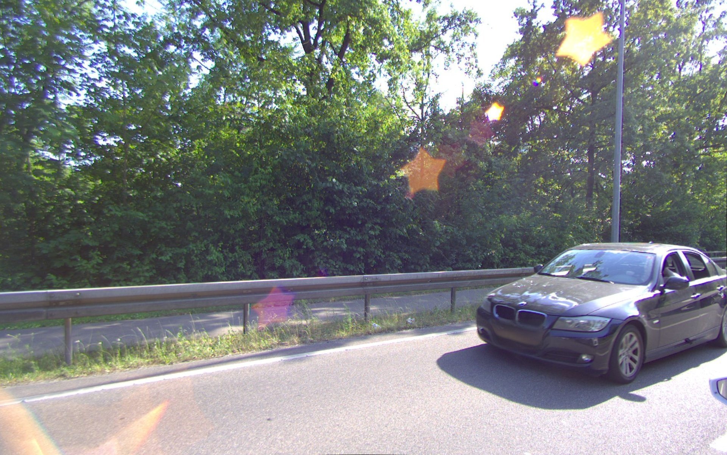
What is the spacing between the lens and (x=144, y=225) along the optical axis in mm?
7564

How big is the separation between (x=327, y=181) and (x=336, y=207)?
28.1 inches

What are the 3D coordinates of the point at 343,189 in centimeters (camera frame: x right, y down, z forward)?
(-57, -101, 961)

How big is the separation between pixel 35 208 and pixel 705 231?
29855 millimetres

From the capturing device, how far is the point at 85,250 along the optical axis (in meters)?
7.26

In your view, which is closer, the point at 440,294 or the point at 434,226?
the point at 440,294

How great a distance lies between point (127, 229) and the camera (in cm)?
804

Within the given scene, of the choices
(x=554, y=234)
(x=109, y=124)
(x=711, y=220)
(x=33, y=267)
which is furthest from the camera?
(x=711, y=220)

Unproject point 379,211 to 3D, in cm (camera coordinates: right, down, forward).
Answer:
(39, -54, 1087)

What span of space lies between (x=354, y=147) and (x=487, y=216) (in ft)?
21.0

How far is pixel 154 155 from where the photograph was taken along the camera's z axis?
27.2 ft

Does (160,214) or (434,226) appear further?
(434,226)

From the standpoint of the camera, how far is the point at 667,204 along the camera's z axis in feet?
65.2

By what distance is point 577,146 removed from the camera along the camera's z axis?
15.4 m

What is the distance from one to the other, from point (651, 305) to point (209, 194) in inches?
328

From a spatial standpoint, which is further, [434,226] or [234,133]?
[434,226]

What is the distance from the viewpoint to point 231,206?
8.04 m

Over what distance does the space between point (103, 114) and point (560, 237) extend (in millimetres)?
15348

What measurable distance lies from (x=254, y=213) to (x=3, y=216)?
14.5ft

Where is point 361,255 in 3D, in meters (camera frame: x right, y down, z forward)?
(-0.15, 0.74, 11.26)

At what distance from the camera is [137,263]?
7.27m

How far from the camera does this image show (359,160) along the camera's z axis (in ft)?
30.9

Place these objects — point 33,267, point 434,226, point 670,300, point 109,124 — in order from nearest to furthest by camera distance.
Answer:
point 670,300
point 33,267
point 109,124
point 434,226
